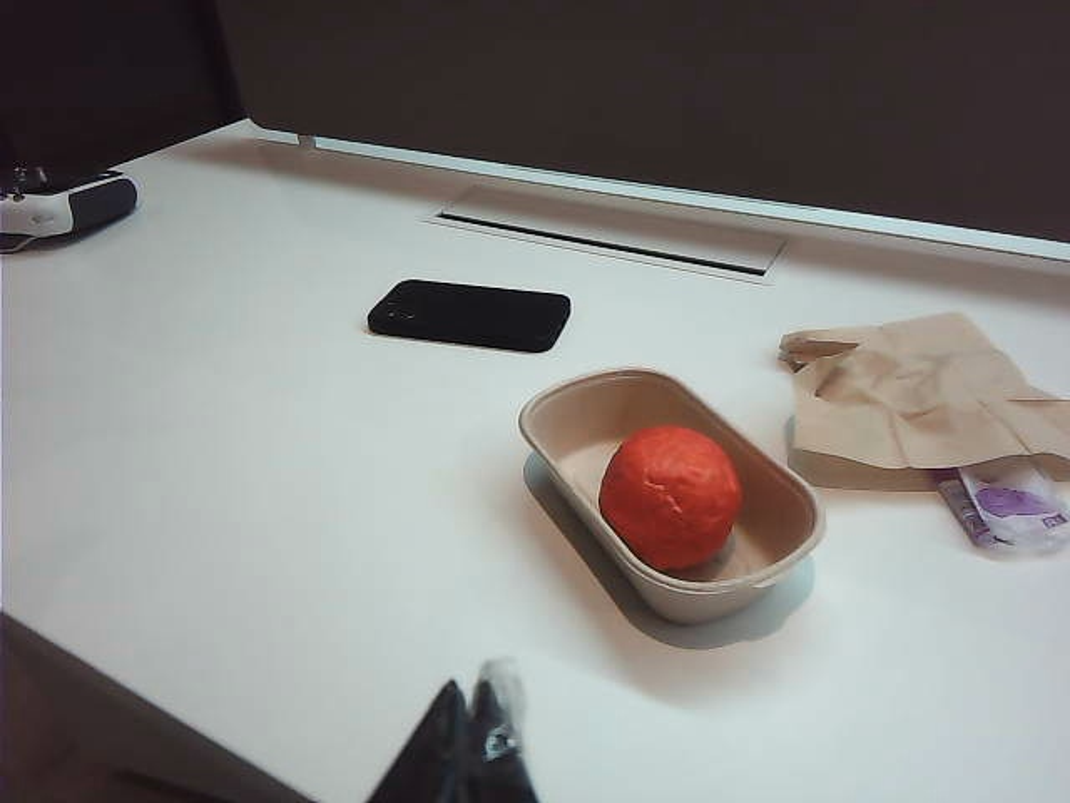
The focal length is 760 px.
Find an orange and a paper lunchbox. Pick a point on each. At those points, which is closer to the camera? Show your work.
Orange: at (669, 496), depth ≈ 37.7 cm
Paper lunchbox: at (560, 420), depth ≈ 48.3 cm
Depths: 37.7 < 48.3
Closer: orange
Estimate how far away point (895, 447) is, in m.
0.461
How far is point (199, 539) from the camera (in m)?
0.453
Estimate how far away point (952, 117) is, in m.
0.664
